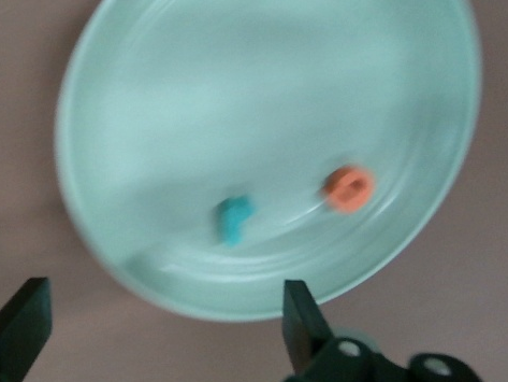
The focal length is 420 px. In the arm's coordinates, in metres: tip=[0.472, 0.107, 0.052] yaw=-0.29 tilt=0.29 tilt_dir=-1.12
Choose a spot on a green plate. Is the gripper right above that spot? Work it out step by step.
Green plate: at (289, 41)
Where the gripper would land: (156, 226)
Error right in the image ≈ 0.067 m
Error up in the image ≈ 0.089 m
Image right, in the arm's axes = (cos(yaw), sin(yaw)) = (cos(-0.29), sin(-0.29)) = (0.958, -0.286)
Image up, in the arm's axes = (-sin(yaw), cos(yaw)) = (0.286, 0.958)
Move = error right × image right + error up × image up = 0.067 × (0.958, -0.286) + 0.089 × (0.286, 0.958) = (0.090, 0.066) m
Target = tip + move = (0.472, 0.107) + (0.090, 0.066) = (0.562, 0.173) m
Distance to move = √(0.090² + 0.066²) = 0.112 m
Lined up (within 0.02 m)? 0.112 ≥ 0.02, so no
